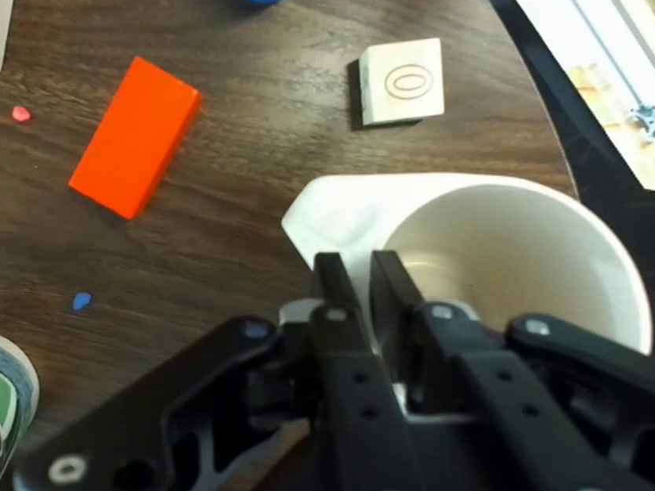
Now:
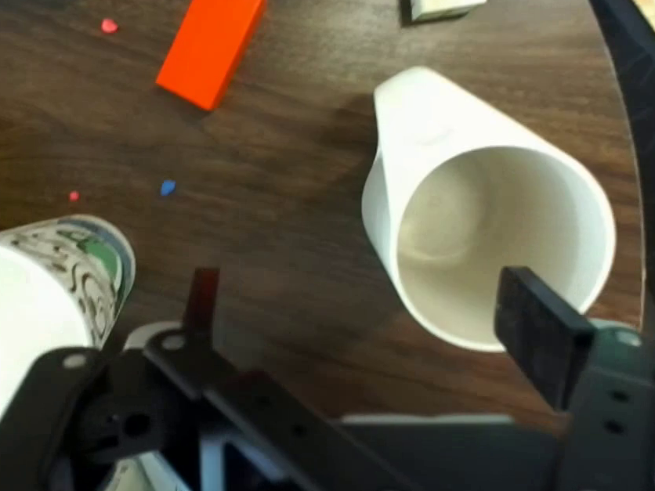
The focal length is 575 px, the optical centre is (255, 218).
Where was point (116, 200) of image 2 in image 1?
[20, 313]
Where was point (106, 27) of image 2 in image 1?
[17, 114]
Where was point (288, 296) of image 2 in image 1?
hidden
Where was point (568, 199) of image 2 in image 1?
hidden
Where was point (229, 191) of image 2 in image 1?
[154, 305]
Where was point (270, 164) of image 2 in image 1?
[203, 276]
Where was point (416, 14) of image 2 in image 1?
[367, 120]
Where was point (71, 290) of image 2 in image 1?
out of view
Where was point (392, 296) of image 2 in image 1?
hidden
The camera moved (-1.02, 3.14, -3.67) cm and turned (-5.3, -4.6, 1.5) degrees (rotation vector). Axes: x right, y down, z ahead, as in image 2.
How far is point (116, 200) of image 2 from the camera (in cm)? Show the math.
Match in image 1: (20, 313)
Lens distortion: small
Corrected for the turn = (20, 313) rotated by (5.3, 4.6, -1.5) degrees = (76, 262)
Parallax in y = 262 - 200 = 62 px
Pixels from centre = 262 - 218 = 44 px
Depth = (focal length · move down - pixels from centre · move ahead) / parallax = (575 · 3.14 - 44 · (-3.67)) / 62 = (1805.5 - (-161.48)) / 62 = 1966.98 / 62 = 31.7 cm
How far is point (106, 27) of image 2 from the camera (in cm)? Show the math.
Match in image 1: (17, 114)
Lens distortion: small
Corrected for the turn = (17, 114) rotated by (5.3, 4.6, -1.5) degrees = (62, 68)
Parallax in x = 62 - 106 = -44 px
Pixels from centre = 62 - 255 = -193 px
Depth = (focal length · move right - pixels from centre · move ahead) / parallax = (575 · (-1.02) - (-193) · (-3.67)) / (-44) = (-586.5 - 708.31) / (-44) = -1294.81 / (-44) = 29.4 cm
